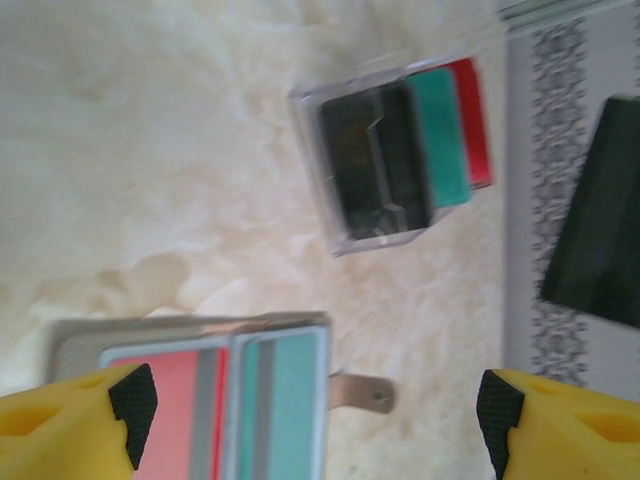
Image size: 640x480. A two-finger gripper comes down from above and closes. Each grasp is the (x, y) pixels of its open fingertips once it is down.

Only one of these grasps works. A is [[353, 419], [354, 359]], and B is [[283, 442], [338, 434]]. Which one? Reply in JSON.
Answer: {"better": "A", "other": "misses"}

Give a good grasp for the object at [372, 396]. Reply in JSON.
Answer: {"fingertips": [[342, 364], [363, 413]]}

